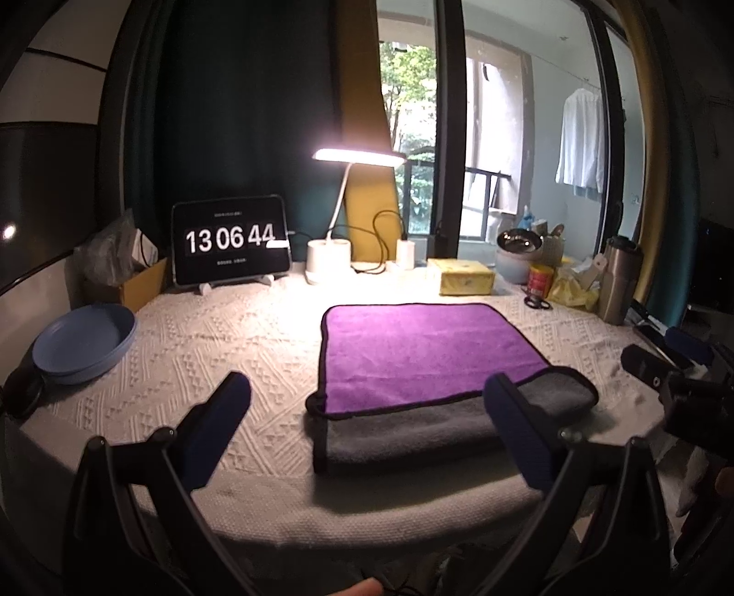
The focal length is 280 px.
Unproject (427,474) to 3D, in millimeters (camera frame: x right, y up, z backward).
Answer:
(50, -141, -187)

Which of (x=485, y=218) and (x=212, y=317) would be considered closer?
(x=212, y=317)

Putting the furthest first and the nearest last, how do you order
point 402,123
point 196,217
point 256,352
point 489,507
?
point 402,123 > point 196,217 > point 256,352 > point 489,507

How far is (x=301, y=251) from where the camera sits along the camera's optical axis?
64.5 centimetres

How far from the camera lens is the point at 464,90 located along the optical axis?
1.972ft

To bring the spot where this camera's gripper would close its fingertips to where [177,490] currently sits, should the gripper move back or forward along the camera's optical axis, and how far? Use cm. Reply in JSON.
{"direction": "back", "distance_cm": 8.6}

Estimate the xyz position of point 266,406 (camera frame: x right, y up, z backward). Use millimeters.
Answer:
(-96, -108, -248)

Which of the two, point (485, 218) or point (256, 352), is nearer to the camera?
point (256, 352)

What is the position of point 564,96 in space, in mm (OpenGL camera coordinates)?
(1828, 1836, -1585)

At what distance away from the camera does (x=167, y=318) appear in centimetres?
37.9

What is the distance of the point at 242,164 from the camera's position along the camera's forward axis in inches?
20.86

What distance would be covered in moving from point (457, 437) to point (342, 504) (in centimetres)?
10.3

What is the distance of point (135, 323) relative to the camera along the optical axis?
29.7 centimetres

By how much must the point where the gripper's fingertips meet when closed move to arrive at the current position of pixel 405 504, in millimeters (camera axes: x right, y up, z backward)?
(30, -116, -31)

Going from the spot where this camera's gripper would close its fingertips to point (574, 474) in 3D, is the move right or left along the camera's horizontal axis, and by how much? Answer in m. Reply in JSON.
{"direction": "right", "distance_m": 0.055}

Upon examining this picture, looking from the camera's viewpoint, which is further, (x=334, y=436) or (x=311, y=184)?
(x=311, y=184)

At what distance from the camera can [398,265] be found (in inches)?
23.84

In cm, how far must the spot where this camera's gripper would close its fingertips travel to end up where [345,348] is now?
22.0

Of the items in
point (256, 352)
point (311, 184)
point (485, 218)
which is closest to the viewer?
point (256, 352)

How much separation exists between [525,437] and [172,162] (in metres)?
0.725

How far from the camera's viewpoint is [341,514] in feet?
0.502

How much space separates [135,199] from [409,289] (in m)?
0.648

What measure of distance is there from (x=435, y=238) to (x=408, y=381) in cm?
39.3

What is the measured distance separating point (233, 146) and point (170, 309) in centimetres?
36.6

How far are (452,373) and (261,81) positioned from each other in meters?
0.658

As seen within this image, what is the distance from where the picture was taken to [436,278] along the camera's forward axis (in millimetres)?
532

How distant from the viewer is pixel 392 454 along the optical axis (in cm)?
18.5
